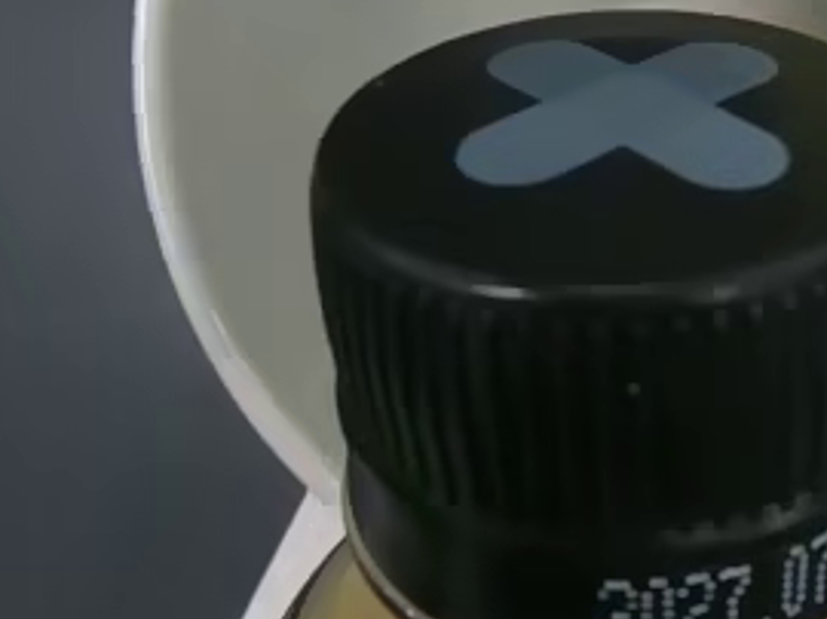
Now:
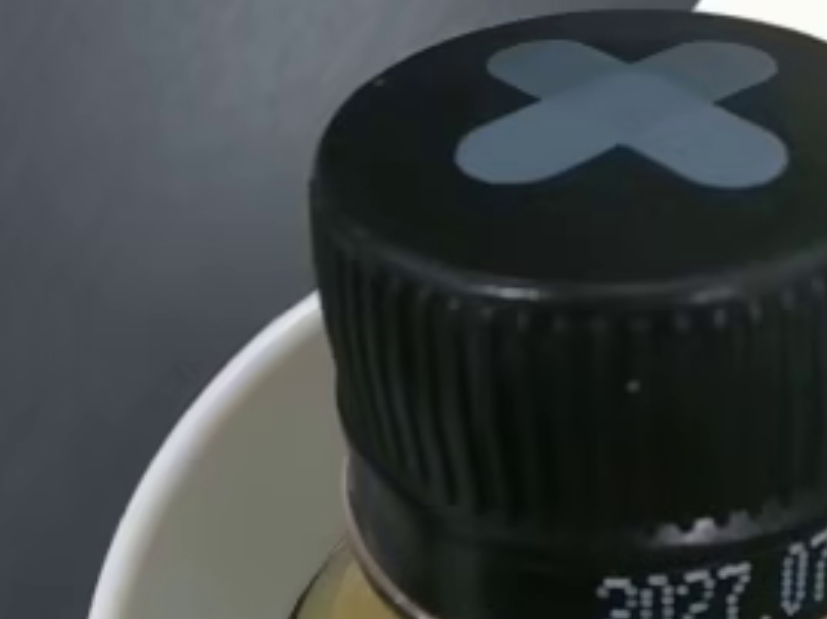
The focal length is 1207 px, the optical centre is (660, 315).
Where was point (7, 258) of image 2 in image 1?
[43, 307]
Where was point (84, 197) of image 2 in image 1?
[116, 237]
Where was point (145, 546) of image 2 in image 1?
out of view
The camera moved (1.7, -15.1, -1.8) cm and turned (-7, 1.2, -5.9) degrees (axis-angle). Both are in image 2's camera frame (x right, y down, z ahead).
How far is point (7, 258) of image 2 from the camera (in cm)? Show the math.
In image 1: (43, 307)
Lens distortion: small
Without the rotation = (43, 307) rotated by (7, -1.2, 5.9) degrees = (15, 92)
Parallax in y = 92 − 258 = -166 px
Pixels from centre = 92 − 315 = -223 px
Depth = (focal length × move down − pixels from centre × move ahead) ÷ parallax = (1207 × (-15.1) − (-223) × (-1.8)) ÷ (-166) = (-18225.7 − 401.4) ÷ (-166) = -18627.1 ÷ (-166) = 112.2 cm
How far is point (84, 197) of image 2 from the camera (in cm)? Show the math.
In image 1: (116, 237)
Lens distortion: small
Without the rotation = (116, 237) rotated by (7, -1.2, 5.9) degrees = (94, 27)
Parallax in y = 27 − 197 = -170 px
Pixels from centre = 27 − 315 = -288 px
Depth = (focal length × move down − pixels from centre × move ahead) ÷ parallax = (1207 × (-15.1) − (-288) × (-1.8)) ÷ (-170) = (-18225.7 − 518.4) ÷ (-170) = -18744.1 ÷ (-170) = 110.3 cm
